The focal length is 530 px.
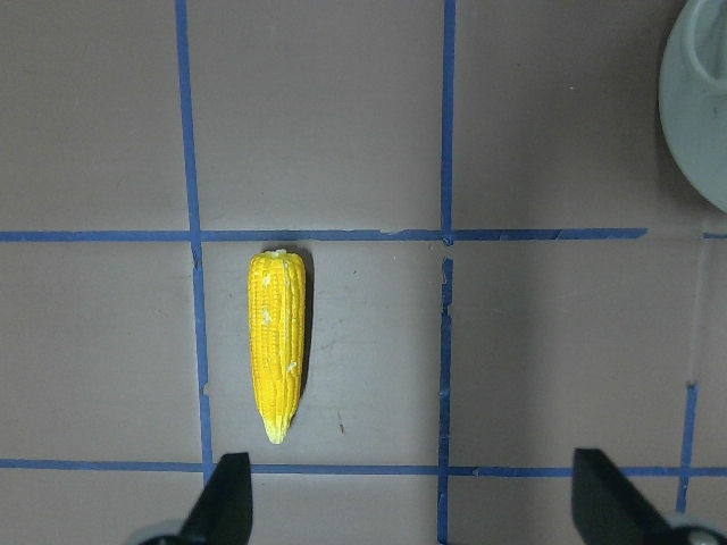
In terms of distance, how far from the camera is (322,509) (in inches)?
21.72

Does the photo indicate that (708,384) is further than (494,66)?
Yes

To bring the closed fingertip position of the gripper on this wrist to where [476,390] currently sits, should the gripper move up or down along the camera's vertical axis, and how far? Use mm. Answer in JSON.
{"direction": "down", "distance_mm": 57}

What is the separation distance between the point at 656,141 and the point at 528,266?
0.522 feet

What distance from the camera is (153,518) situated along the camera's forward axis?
0.56 metres

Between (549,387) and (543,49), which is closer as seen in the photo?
(543,49)

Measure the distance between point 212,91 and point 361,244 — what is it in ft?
0.65

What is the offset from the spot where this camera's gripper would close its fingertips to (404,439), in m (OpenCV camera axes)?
(0.027, 0.111, 0.376)

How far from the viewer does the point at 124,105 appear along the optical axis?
49.1 cm

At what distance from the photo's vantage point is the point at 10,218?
1.678 feet

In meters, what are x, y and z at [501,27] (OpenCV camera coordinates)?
(0.120, -0.220, 0.468)

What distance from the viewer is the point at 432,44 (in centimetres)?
47.2

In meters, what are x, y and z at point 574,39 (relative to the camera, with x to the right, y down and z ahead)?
(0.184, -0.209, 0.467)

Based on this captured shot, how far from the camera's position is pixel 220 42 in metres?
0.48

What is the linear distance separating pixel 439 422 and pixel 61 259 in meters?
0.41

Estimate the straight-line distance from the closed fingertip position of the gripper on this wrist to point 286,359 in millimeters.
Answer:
336

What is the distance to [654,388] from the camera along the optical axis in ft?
1.70

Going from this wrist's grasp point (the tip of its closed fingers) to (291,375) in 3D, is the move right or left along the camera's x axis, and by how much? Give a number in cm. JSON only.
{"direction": "left", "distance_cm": 8.3}

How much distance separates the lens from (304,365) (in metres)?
0.53

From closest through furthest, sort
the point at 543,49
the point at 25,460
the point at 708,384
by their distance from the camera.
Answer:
the point at 543,49, the point at 708,384, the point at 25,460

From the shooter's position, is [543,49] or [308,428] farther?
[308,428]

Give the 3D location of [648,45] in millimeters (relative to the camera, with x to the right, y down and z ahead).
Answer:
(250, -203, 466)

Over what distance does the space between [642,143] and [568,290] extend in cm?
14.8

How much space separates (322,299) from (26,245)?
295 millimetres

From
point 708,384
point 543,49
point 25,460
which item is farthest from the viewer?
point 25,460

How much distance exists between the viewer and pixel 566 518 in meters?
0.54

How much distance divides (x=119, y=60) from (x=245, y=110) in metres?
0.12
